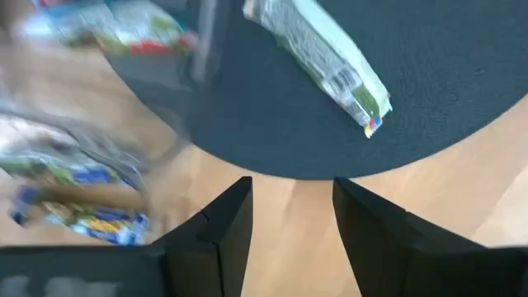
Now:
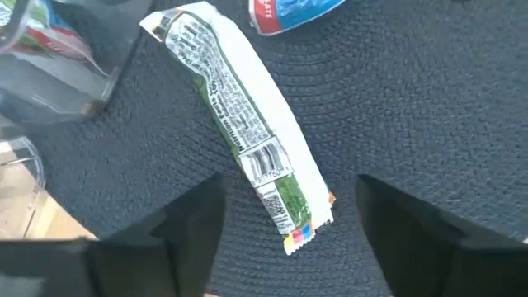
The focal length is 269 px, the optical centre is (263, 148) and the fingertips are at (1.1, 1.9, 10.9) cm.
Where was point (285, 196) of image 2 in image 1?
[360, 100]
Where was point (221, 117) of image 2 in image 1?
[304, 59]
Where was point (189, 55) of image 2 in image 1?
[275, 22]
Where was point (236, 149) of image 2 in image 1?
[318, 79]
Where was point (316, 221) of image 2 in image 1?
[382, 112]
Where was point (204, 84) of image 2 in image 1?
[286, 40]
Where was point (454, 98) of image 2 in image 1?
out of view
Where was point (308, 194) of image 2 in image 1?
[375, 95]
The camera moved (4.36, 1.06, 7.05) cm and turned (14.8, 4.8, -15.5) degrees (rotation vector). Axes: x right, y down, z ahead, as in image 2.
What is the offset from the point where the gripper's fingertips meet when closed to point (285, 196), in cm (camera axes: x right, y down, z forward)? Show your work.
Same point in image 1: (360, 100)
Lens distortion: small
Without the rotation = (360, 100) rotated by (-14.8, -4.8, 15.5) degrees = (335, 193)
Disparity in x = 335 - 285 = 50 px
Pixels from centre = 335 - 263 = 72 px
Depth = (focal length * move right - pixels from centre * move ahead) / disparity = (269 * 4.36 - 72 * 7.05) / 50 = (1172.84 - 507.6) / 50 = 665.24 / 50 = 13.3 cm
Right of the camera = (x - centre x) * depth / focal length = (285 - 263) * 13.3 / 269 = 1.1 cm
Down from the camera = (y - centre y) * depth / focal length = (196 - 148) * 13.3 / 269 = 2.4 cm
From the fingertips = (right, down, depth) - fingertips = (1.1, 2.4, 13.3) - (1.1, 1.9, 10.9) = (0.0, 0.5, 2.4) cm
Would the fingertips close on that exact spot? no
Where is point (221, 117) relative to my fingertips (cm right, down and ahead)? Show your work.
Same point in image 1: (304, 59)
Lens distortion: small
Without the rotation = (304, 59) rotated by (-14.8, -4.8, 15.5) degrees = (292, 142)
Disparity in x = 292 - 221 = 71 px
Pixels from centre = 292 - 263 = 29 px
Depth = (focal length * move right - pixels from centre * move ahead) / disparity = (269 * 4.36 - 29 * 7.05) / 71 = (1172.84 - 204.45) / 71 = 968.39 / 71 = 13.6 cm
Right of the camera = (x - centre x) * depth / focal length = (221 - 263) * 13.6 / 269 = -2.1 cm
Down from the camera = (y - centre y) * depth / focal length = (117 - 148) * 13.6 / 269 = -1.6 cm
From the fingertips = (right, down, depth) - fingertips = (-2.1, -1.6, 13.6) - (1.1, 1.9, 10.9) = (-3.2, -3.5, 2.7) cm
Would the fingertips close on that exact spot? no
